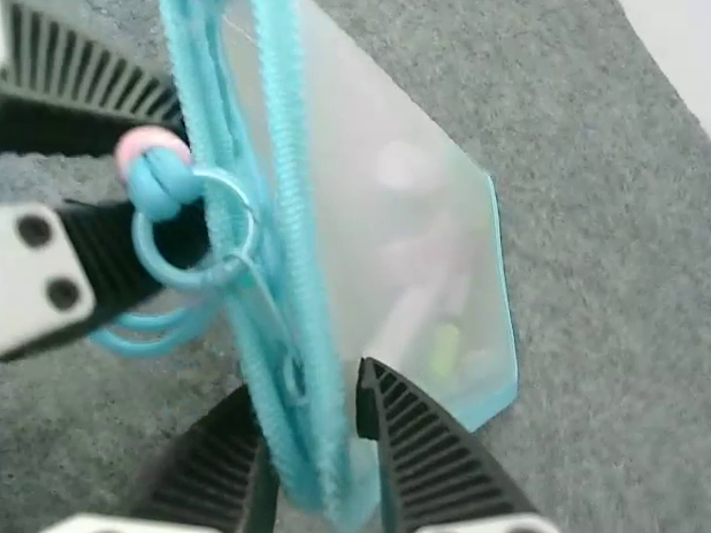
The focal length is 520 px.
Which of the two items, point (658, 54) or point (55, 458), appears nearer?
point (55, 458)

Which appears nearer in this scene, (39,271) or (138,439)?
(39,271)

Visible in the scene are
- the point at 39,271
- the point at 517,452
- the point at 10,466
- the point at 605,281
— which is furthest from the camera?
the point at 605,281

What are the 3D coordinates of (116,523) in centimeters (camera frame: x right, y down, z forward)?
(-3.2, 3.5, 7.1)

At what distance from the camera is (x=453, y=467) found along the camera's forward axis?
0.286 ft

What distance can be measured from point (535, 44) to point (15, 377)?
307 millimetres

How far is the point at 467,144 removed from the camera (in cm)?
27.5

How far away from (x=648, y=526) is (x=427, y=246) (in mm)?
192

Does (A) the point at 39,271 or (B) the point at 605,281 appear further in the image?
(B) the point at 605,281

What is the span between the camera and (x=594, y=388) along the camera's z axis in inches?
10.59

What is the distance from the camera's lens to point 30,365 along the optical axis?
201mm

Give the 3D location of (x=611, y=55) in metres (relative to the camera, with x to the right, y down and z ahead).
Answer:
(0.157, -0.129, 0.316)

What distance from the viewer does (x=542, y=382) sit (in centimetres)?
26.4

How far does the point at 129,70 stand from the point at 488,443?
0.221 metres

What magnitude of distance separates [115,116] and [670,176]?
1.030 feet

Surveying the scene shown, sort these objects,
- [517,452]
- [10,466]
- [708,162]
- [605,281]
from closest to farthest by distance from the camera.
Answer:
[10,466]
[517,452]
[605,281]
[708,162]

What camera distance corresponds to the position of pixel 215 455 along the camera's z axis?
90 mm

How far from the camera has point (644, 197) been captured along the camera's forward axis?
0.986ft

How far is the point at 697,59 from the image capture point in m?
0.336

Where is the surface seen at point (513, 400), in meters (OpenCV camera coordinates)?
(0.079, 0.066, 0.257)

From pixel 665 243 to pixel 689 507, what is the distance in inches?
5.66

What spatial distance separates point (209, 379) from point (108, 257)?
0.434ft

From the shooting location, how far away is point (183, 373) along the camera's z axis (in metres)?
0.217
